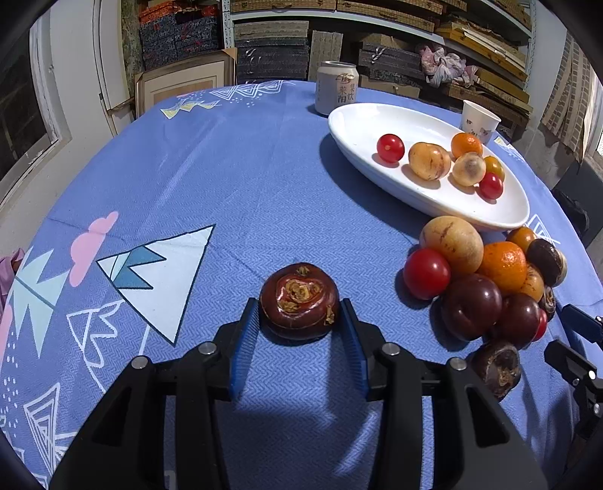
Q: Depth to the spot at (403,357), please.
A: roughly 7.0 centimetres
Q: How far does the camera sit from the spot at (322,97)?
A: roughly 29.6 centimetres
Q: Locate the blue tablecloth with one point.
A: (226,170)
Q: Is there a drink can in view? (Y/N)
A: Y
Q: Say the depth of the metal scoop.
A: metal scoop not found
